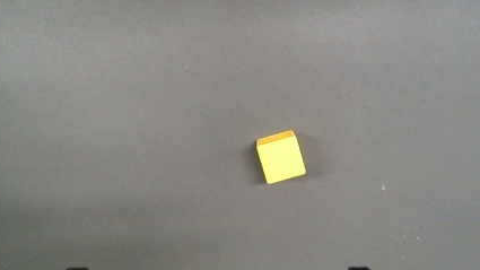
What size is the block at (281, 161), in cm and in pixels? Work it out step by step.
True size ~ 5.8 cm
Opposite edges: (274, 135), (286, 179)
Size in the image = sqrt((286 - 274)**2 + (179 - 135)**2) = 46 px
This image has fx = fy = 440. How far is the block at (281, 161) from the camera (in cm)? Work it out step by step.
Distance from the camera = focal length * true size / size in the image = 440 * 5.8 / 46 = 55.5 cm
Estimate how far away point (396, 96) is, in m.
0.58
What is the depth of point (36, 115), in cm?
59.2
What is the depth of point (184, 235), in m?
0.61
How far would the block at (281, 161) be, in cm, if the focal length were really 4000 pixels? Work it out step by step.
Distance from the camera = focal length * true size / size in the image = 4000 * 5.8 / 46 = 504.3 cm
